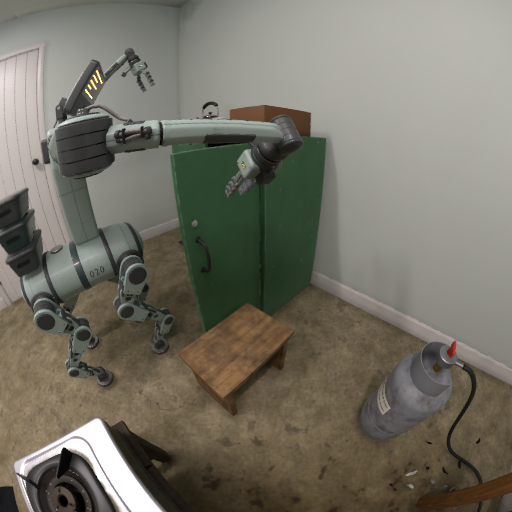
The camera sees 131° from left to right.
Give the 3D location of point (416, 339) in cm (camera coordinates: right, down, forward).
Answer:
(89.4, 46.5, 96.4)

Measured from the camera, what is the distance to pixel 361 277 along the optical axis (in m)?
1.157

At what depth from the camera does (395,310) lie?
3.435 ft

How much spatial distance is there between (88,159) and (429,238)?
1161 mm

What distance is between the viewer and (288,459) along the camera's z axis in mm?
559

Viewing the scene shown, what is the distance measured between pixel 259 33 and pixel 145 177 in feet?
4.993

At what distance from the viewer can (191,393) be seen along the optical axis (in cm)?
80.0

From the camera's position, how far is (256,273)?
986 mm

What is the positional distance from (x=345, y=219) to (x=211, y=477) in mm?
1297

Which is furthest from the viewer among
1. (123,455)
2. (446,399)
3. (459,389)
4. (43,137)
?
(43,137)

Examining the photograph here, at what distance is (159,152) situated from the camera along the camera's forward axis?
5.890 feet

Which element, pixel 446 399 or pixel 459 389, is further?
pixel 459 389

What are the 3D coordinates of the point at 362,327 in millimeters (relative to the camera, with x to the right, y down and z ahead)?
(584, 392, 1091)

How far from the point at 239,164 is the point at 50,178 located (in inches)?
69.26

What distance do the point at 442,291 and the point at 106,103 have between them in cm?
259.7

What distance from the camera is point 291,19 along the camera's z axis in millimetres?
724

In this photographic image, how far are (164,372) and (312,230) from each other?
103.4 centimetres

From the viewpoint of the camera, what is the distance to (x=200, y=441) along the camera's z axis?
618mm

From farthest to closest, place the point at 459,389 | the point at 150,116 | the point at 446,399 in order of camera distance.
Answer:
the point at 150,116, the point at 459,389, the point at 446,399

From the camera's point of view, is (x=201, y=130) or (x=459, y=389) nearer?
(x=201, y=130)

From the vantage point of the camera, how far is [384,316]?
1.107 meters

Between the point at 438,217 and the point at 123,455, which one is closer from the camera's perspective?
the point at 123,455

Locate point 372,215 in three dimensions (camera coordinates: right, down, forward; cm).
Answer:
(56.9, -19.8, 98.2)
